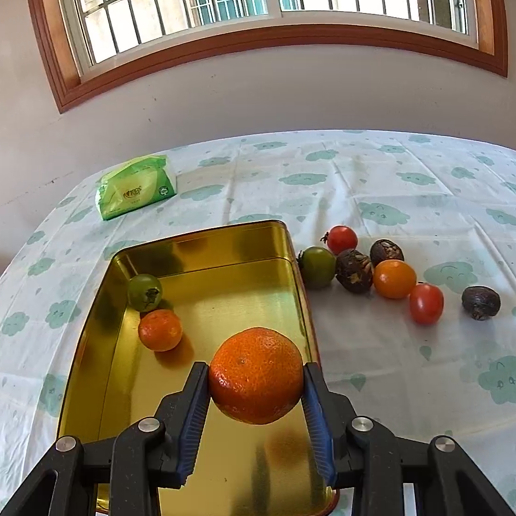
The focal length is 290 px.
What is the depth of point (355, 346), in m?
0.214
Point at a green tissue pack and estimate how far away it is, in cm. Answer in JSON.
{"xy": [137, 186], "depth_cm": 40.4}
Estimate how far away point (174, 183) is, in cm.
45.2
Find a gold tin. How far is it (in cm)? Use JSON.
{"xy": [108, 353], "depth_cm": 23.3}
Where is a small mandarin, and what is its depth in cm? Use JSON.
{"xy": [160, 329], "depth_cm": 22.0}
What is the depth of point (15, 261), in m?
0.419
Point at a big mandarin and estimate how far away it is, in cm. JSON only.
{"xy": [256, 374], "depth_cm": 10.1}
